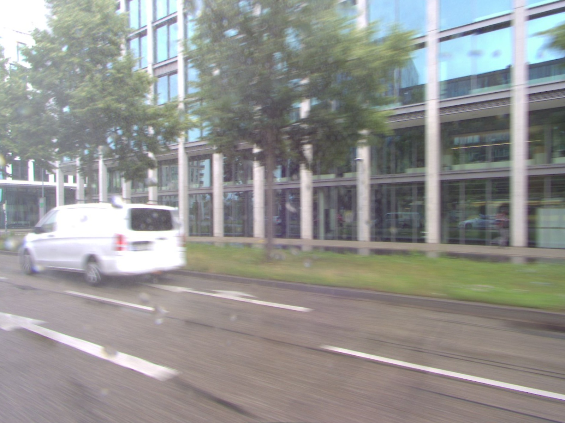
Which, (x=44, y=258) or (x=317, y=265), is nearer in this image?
(x=44, y=258)

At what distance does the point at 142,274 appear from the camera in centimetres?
712

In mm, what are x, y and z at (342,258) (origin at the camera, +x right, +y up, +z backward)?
(1999, -1518, -11542)

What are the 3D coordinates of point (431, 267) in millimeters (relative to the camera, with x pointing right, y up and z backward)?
(4302, -1558, -10016)

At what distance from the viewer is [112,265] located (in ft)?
24.1

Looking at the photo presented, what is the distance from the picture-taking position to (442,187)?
2112cm

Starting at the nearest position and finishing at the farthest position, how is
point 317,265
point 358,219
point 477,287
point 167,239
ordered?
1. point 477,287
2. point 167,239
3. point 317,265
4. point 358,219

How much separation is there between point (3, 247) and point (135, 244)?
13917 mm

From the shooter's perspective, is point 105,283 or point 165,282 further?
point 165,282

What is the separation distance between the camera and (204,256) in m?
12.9

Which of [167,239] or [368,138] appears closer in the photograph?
[167,239]

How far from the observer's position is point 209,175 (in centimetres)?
2896

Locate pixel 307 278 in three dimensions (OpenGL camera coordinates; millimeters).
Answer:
(595, -1521, -8170)

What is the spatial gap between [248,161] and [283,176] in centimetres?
1510

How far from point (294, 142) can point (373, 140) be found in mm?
2593

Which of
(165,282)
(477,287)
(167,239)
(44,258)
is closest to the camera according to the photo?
(477,287)

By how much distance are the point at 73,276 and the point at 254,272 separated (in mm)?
4540

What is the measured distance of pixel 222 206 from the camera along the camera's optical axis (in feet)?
86.1

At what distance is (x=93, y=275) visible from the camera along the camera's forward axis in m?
9.08

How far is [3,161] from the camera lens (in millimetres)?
19432

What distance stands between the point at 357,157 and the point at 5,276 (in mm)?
16810

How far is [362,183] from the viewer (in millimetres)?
20114

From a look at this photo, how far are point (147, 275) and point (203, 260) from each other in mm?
3514
